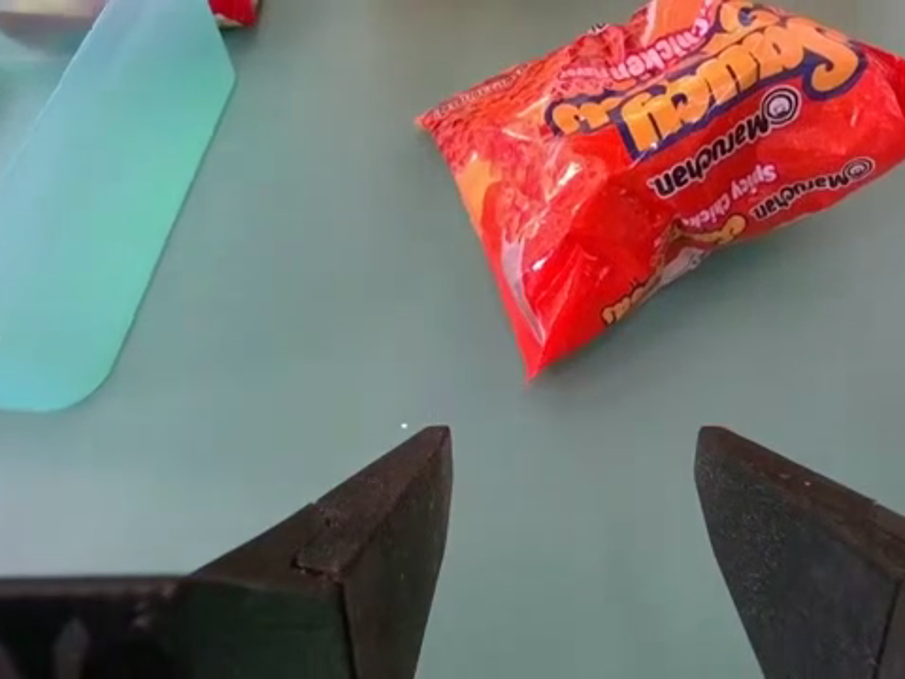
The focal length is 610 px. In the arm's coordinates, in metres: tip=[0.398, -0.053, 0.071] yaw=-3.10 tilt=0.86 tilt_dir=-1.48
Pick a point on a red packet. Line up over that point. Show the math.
Red packet: at (694, 153)
Going straight down, the gripper lands at: (570, 538)
Offset right in the image ≈ 0.036 m
Offset up in the image ≈ 0.089 m
Image right, in the arm's axes = (cos(yaw), sin(yaw)) = (cos(-3.10), sin(-3.10)) = (-0.999, -0.042)
Image up, in the arm's axes = (-sin(yaw), cos(yaw)) = (0.042, -0.999)
Move = offset right × image right + offset up × image up = 0.036 × (-0.999, -0.042) + 0.089 × (0.042, -0.999) = (-0.032, -0.090) m
New position = tip + move = (0.398, -0.053) + (-0.032, -0.090) = (0.366, -0.143) m
Length of the move = √((-0.032)² + (-0.090)²) = 0.096 m
Lined up before moving (within 0.02 m)? 0.096 ≥ 0.02, so no
